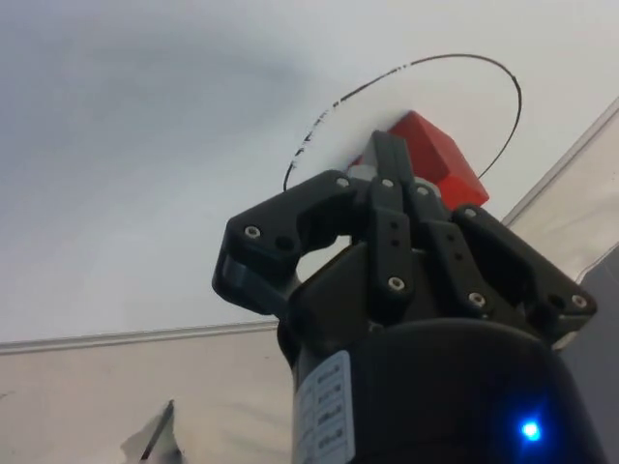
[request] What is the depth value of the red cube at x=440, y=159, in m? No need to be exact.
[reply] 0.32
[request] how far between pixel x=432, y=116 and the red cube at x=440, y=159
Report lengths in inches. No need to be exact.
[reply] 2
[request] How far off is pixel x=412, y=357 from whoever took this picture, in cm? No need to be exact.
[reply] 11
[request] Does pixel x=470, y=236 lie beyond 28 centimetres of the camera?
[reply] no
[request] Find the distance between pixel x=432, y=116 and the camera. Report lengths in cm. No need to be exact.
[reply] 36
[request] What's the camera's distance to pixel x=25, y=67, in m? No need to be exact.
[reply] 0.24
